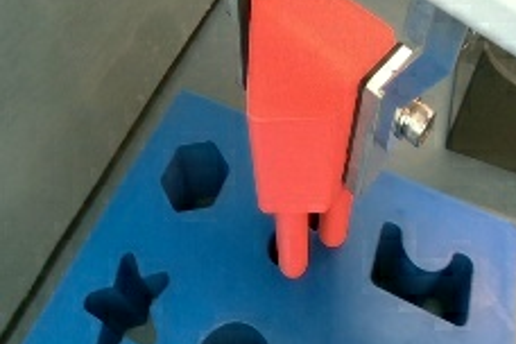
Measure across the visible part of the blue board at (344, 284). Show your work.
Real size ≈ 24.1 cm
Opposite edges: (62, 284), (514, 284)
Size in the image = 514 - 62 = 452 px
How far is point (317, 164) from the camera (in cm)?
12.0
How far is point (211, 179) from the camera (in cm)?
25.0
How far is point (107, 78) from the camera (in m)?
0.287
